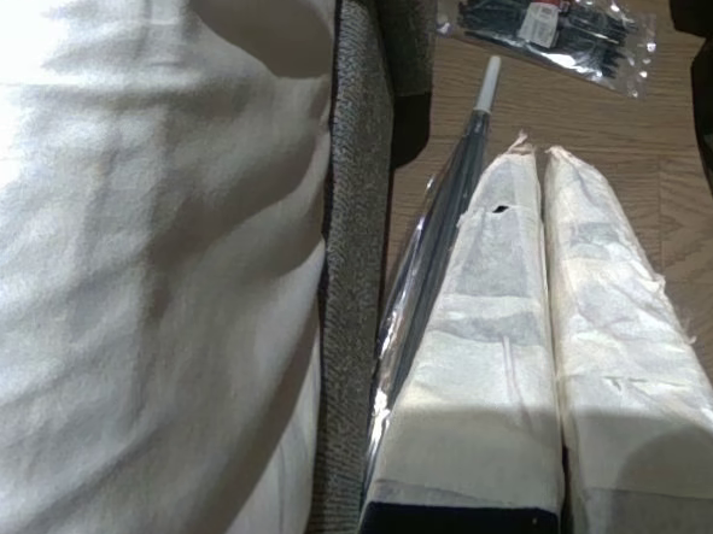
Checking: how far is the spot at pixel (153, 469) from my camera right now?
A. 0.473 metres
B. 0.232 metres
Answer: B.
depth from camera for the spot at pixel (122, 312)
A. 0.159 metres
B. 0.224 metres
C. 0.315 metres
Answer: B.
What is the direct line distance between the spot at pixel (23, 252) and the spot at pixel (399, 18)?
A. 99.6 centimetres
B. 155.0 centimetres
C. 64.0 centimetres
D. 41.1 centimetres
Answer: D.
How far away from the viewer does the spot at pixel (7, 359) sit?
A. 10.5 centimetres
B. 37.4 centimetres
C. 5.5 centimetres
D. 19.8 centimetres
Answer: D.
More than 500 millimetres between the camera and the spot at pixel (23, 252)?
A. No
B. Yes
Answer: A.
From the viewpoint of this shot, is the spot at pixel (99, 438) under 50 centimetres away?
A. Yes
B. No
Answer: A.
